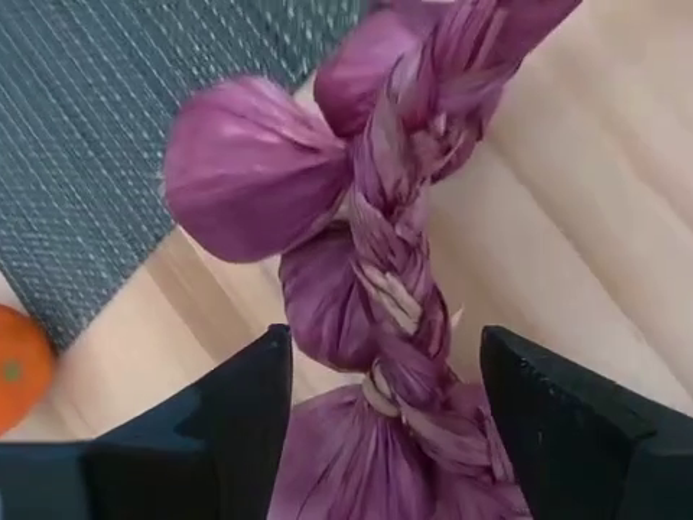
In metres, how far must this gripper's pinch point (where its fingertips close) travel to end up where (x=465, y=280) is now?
0.058

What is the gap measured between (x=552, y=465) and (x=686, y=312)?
0.294 ft

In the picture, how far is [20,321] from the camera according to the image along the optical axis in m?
0.223

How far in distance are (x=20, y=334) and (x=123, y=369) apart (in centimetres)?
4.9

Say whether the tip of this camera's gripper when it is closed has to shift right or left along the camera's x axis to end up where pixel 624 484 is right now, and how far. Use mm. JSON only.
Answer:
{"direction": "right", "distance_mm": 25}

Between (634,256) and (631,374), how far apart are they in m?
0.037

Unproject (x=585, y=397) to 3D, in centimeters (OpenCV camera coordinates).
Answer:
(3.6, 2.1, 6.9)

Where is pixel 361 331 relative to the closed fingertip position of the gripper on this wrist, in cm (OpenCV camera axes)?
(-0.7, -0.2, 0.2)

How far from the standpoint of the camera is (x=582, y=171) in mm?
139

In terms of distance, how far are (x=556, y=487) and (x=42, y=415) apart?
11.07 inches

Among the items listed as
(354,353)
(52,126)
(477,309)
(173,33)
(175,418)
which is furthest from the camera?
(52,126)

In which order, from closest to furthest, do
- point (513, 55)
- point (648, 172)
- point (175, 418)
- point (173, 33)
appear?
point (175, 418), point (513, 55), point (648, 172), point (173, 33)

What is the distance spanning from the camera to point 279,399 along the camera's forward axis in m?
0.089

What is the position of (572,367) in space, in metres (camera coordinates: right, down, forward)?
(0.040, 0.019, 0.082)

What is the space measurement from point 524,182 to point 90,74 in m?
0.187

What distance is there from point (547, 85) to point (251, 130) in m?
0.091

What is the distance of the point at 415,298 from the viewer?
0.102 metres

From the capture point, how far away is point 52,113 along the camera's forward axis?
0.713ft

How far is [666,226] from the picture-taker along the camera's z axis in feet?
0.437

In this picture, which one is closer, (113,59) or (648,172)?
(648,172)

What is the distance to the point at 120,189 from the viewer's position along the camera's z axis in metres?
0.209

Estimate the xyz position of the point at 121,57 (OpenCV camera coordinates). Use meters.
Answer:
(-0.094, -0.085, 0.196)

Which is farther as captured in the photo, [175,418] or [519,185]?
[519,185]

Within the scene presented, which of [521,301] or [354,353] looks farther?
[521,301]

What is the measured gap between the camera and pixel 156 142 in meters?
0.197

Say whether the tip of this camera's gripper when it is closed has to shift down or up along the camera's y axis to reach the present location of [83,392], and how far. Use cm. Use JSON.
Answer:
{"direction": "down", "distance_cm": 5.0}

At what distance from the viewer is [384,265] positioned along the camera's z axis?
101 mm
